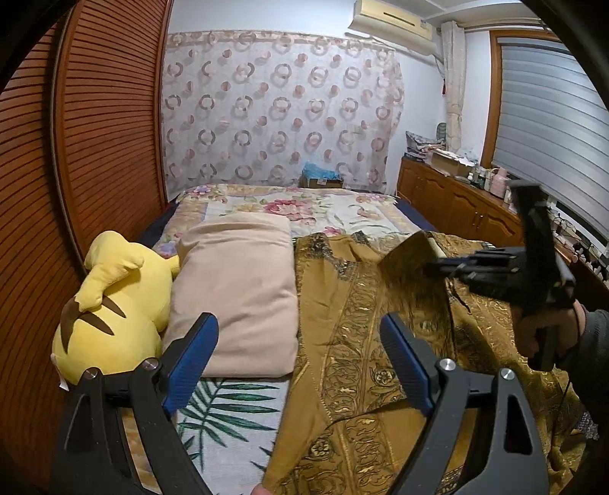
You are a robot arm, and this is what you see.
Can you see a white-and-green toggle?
no
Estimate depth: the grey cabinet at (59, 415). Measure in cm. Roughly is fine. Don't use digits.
grey cabinet not visible
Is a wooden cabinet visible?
yes
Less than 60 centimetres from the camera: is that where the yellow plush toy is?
yes
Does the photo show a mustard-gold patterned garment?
yes
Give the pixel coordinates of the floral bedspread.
(304, 205)
